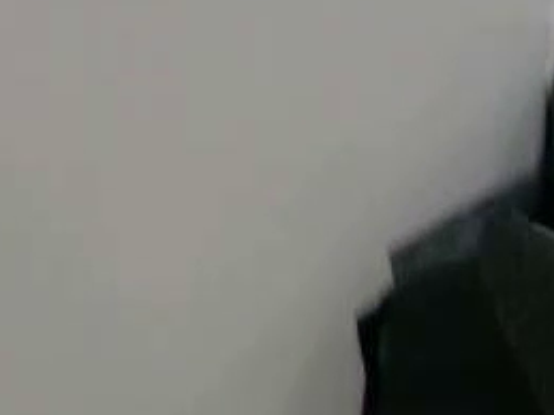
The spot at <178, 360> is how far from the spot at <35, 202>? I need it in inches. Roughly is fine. Estimated: 6 inches.
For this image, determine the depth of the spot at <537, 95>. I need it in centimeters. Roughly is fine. Approximately 56 centimeters.
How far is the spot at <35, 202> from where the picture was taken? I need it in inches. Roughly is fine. Roughly 19 inches.
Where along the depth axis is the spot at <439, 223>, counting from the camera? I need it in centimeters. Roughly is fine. The depth is 55 centimeters.
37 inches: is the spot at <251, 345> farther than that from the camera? no
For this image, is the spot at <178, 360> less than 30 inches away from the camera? yes
